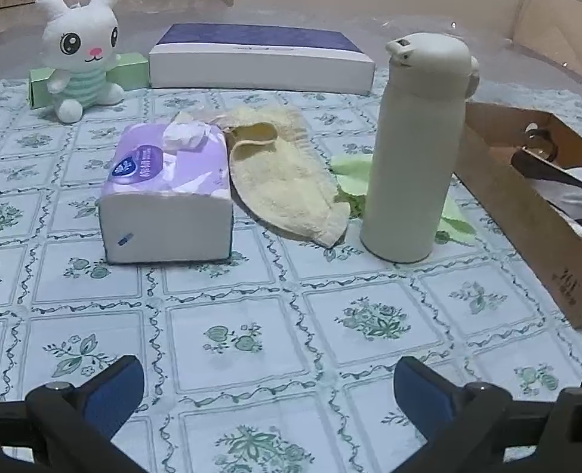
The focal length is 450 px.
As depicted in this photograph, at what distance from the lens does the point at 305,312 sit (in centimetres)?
31.0

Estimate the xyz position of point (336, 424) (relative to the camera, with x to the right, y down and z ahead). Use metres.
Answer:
(0.027, 0.108, 0.240)

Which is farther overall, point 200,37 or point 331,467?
point 200,37

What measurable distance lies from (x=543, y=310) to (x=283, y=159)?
0.283 m

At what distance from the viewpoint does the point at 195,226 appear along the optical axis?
31.6cm

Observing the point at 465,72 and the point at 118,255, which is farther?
the point at 118,255

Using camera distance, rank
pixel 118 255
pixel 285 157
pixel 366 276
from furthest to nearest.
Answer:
pixel 285 157 → pixel 366 276 → pixel 118 255

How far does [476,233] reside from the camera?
40.9 cm

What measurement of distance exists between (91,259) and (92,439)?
284 millimetres

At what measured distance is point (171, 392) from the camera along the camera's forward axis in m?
0.244

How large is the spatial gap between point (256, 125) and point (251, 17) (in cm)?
95.0

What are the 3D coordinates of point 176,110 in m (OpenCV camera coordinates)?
(-0.156, -0.175, 0.584)

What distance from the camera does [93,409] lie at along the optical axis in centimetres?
9.7

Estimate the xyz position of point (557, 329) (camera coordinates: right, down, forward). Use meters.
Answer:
(0.218, 0.073, 0.311)

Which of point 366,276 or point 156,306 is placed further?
point 366,276

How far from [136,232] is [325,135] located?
31.2 cm

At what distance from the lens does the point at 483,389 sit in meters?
0.096

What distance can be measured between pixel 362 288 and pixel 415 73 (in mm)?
163

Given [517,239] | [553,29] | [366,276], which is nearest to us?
[366,276]

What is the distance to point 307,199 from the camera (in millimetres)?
423

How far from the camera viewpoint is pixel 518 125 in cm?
57.3

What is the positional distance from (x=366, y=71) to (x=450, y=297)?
454 millimetres

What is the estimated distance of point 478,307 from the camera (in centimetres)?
32.7
